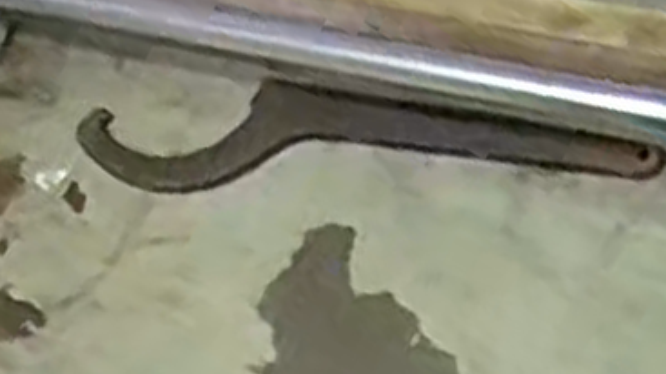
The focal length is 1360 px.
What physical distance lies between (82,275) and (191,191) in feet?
0.249

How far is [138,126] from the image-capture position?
786mm

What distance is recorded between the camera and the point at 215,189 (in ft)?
2.531

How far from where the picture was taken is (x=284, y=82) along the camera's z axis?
76.9 centimetres

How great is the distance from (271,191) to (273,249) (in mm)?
33

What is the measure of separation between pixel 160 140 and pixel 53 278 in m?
0.098

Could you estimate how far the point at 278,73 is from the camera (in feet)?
2.526

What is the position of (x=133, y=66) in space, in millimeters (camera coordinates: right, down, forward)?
(-116, -70, 795)

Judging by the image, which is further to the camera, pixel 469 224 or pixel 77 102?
pixel 77 102

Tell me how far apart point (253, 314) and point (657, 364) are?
21.6cm

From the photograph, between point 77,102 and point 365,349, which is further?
point 77,102

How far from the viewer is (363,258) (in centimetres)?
73.3

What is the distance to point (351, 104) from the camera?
0.759 m

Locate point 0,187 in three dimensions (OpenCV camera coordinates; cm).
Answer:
(-19.2, 0.0, 79.1)

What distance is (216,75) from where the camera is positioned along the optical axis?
781 mm

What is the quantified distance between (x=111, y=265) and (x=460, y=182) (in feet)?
0.659

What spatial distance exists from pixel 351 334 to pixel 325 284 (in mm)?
32

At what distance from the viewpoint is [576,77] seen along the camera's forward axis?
0.742 m

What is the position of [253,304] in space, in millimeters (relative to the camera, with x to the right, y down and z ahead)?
(-43, 64, 745)

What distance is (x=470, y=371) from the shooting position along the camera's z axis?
698mm
